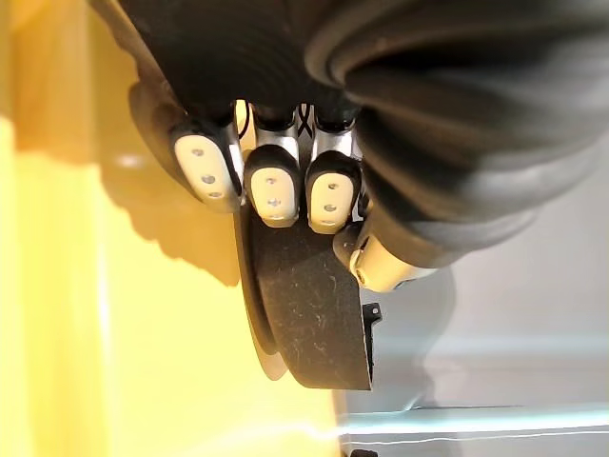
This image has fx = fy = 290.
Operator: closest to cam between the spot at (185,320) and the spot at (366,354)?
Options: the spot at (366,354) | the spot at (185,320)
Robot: the spot at (185,320)
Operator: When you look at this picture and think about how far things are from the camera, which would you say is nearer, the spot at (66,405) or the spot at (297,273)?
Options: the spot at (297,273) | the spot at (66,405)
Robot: the spot at (66,405)
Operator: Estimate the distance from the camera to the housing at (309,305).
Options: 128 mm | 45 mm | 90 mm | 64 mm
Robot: 128 mm
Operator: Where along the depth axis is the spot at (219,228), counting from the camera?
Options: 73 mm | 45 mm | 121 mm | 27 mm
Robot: 121 mm
